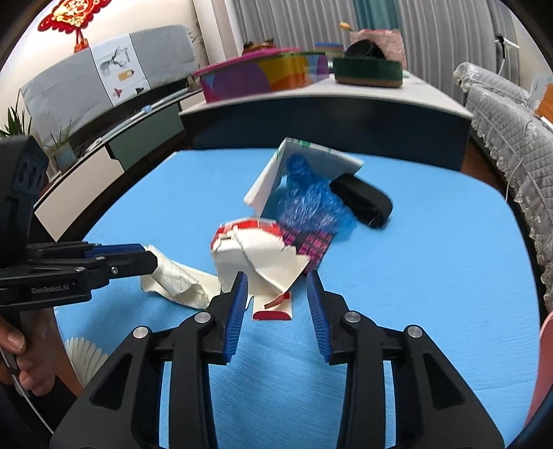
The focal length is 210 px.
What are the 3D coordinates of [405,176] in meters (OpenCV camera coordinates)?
(0.181, -0.070, 0.252)

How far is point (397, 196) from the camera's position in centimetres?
22.8

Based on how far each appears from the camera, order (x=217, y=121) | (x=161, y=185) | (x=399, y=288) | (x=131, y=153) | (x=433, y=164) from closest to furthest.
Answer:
(x=399, y=288)
(x=433, y=164)
(x=161, y=185)
(x=217, y=121)
(x=131, y=153)

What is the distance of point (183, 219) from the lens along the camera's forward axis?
0.891ft

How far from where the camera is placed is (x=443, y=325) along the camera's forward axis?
0.381 ft

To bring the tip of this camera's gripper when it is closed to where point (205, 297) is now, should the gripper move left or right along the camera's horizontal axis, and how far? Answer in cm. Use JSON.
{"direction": "left", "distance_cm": 6.1}

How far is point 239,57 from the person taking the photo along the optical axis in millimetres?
286

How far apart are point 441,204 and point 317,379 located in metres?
0.237

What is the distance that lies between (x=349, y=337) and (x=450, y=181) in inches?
11.74

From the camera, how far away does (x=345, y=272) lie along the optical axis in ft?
0.572

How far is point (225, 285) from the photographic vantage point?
0.169 meters

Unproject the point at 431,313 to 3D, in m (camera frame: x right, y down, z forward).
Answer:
(0.126, 0.070, 0.127)

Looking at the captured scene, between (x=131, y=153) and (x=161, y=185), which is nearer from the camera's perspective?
(x=161, y=185)

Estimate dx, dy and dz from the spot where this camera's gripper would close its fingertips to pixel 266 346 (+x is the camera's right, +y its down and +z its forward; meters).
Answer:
(-0.008, 0.054, 0.012)

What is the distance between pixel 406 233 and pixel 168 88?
68.30 inches

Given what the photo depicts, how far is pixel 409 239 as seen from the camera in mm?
183

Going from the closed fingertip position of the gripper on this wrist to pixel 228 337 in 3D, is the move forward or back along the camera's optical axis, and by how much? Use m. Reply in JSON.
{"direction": "back", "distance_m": 0.056}

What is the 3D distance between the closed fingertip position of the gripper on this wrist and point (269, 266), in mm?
24

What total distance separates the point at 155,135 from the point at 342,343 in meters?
1.484

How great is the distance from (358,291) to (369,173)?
0.588ft

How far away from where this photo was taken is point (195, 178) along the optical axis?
0.351 meters

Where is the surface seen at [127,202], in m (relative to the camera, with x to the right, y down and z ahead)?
(-0.301, -0.050, 0.351)

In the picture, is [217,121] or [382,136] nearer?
[382,136]

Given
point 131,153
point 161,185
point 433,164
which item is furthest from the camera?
point 131,153

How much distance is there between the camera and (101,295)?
7.77 inches

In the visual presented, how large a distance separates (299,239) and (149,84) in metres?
1.593

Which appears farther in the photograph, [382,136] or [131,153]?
[131,153]
